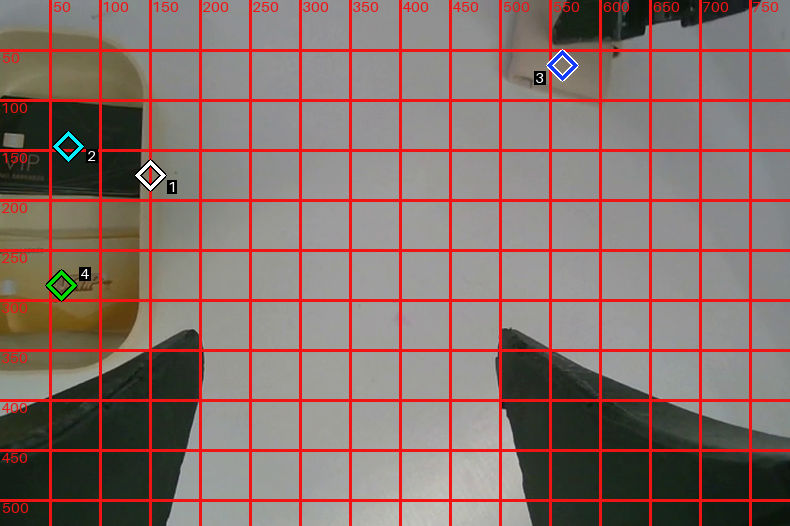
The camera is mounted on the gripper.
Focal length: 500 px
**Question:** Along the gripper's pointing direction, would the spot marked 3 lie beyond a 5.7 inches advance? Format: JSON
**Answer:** {"result": true}

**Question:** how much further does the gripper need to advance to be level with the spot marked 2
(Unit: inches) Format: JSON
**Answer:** {"result_in": 6.9}

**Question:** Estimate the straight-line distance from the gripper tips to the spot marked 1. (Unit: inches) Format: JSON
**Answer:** {"result_in": 8.2}

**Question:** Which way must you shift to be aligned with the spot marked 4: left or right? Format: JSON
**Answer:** {"result": "left"}

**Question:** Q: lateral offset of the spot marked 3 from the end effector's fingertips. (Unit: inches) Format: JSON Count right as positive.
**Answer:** {"right_in": 6.2}

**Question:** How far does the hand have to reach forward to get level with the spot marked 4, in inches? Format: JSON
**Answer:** {"result_in": 4.1}

